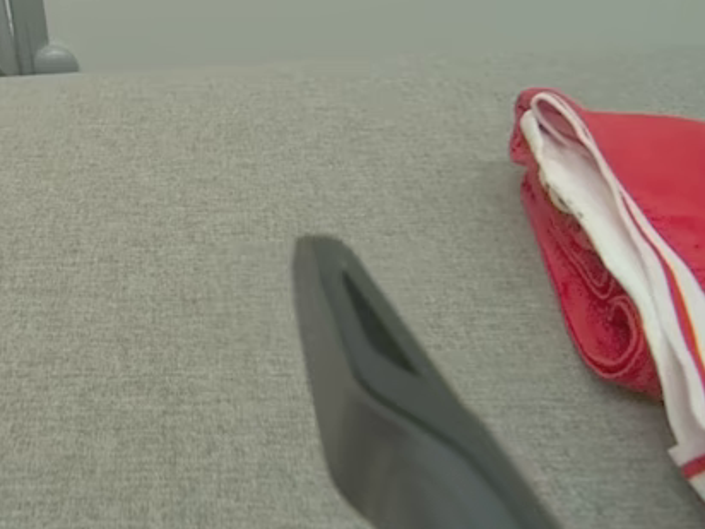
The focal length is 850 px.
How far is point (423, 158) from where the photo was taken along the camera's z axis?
1.166 feet

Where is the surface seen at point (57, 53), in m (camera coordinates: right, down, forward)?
(-0.243, -0.178, 0.674)

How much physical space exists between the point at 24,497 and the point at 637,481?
0.518 ft

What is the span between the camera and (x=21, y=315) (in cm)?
25.8

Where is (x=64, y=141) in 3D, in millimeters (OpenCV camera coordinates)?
(-120, -52, 344)

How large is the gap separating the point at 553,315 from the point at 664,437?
0.156 feet

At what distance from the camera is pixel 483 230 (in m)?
0.321

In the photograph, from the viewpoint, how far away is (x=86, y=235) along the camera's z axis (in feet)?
0.964

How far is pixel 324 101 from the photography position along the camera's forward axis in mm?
389

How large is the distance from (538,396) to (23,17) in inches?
21.58

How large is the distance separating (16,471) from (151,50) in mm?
537

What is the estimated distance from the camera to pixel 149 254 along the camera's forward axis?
28.8 centimetres

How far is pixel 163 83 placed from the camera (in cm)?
39.8

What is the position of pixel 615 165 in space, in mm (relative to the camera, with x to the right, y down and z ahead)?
(83, -33, 310)

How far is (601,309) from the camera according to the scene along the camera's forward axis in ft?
0.944

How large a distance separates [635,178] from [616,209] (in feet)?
0.083

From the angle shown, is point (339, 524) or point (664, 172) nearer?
point (339, 524)

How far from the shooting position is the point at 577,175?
0.299 metres

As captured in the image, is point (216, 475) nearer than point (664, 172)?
Yes

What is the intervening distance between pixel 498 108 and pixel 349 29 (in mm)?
345
